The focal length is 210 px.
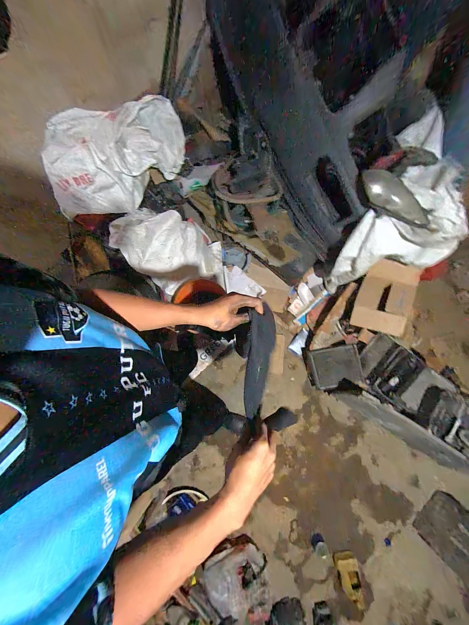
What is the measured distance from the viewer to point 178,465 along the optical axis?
1249 millimetres

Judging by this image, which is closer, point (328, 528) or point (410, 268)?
point (410, 268)

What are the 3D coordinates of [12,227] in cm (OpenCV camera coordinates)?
(-103.3, -39.6, 98.6)

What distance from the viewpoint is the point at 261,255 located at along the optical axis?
140.5cm

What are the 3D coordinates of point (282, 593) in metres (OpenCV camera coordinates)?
(0.249, 1.463, 1.101)

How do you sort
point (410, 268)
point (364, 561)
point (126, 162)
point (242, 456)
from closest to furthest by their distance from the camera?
point (242, 456) → point (126, 162) → point (410, 268) → point (364, 561)

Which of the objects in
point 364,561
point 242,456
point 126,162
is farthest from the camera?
point 364,561

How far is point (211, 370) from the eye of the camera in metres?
1.444

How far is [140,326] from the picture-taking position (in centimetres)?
41.7

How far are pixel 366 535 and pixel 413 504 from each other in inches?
12.85

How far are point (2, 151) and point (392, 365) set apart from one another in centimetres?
207.9

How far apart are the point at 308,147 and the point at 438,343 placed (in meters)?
1.569

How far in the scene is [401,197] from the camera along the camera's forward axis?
79.7 cm

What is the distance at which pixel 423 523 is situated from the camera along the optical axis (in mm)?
1234

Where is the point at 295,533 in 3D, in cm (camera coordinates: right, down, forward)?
(35.1, 127.7, 122.3)

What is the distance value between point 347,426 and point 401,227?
3.989ft

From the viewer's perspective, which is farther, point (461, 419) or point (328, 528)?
point (328, 528)

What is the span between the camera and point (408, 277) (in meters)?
1.065

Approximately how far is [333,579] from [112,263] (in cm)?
212.3

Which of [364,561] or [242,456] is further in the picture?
[364,561]

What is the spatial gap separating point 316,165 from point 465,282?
1.319 m

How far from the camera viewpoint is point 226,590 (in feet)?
3.574

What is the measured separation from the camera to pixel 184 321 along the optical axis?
0.418 meters
